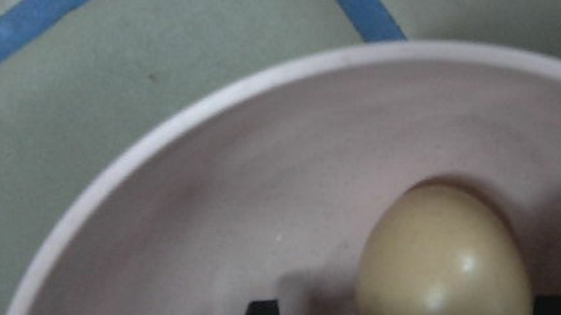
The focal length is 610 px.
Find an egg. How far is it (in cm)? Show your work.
Pixel: (442, 281)
Edge pixels: (356, 305), (531, 305)
Size in pixels = 531 - 356 = 175 px
Real size ≈ 4.1 cm
Depth = focal length × real size / size in pixels = 610 × 4.1 / 175 = 14.3 cm
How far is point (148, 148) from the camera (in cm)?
11.8
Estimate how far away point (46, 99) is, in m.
0.163
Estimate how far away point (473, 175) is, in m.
0.158
